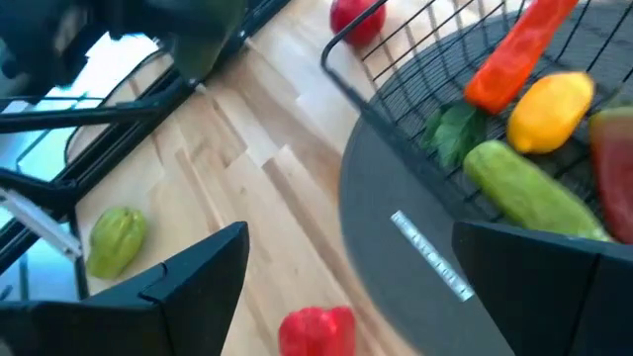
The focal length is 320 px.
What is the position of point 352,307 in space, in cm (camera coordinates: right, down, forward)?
(2.8, 12.1, 30.2)

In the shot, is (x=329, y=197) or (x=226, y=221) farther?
(x=226, y=221)

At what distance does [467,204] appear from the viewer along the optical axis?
0.293 metres

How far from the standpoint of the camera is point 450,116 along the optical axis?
31.4cm

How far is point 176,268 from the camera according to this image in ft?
0.230

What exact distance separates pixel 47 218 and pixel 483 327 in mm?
607

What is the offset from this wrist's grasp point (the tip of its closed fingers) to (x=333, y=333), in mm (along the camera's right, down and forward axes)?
(-2, 101, 139)

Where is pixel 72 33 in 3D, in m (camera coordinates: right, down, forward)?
(-0.162, -0.094, 0.205)

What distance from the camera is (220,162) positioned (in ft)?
1.466

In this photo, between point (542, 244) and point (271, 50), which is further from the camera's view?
point (271, 50)

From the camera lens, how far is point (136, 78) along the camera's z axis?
2.014ft

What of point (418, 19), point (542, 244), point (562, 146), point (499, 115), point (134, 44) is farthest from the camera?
point (134, 44)

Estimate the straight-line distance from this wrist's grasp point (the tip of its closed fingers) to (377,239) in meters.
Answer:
0.214

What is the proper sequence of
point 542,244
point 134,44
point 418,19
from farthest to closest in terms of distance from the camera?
1. point 134,44
2. point 418,19
3. point 542,244

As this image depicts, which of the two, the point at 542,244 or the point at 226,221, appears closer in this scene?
the point at 542,244

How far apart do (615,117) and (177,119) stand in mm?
541

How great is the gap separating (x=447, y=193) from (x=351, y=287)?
12.8 cm

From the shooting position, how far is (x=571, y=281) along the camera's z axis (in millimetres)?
63

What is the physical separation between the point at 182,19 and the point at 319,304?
0.896 ft

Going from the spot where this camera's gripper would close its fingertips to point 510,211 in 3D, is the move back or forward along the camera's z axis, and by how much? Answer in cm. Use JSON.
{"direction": "forward", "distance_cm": 14.1}

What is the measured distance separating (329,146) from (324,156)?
13 mm

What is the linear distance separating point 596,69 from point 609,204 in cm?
14.1

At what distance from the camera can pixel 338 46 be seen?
0.425 meters

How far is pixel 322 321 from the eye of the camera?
9.94 inches

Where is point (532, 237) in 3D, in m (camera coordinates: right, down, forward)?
(0.050, 0.014, 0.076)

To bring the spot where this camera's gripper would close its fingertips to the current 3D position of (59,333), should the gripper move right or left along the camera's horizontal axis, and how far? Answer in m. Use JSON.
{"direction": "left", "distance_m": 0.041}

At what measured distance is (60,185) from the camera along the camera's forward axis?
1.736ft
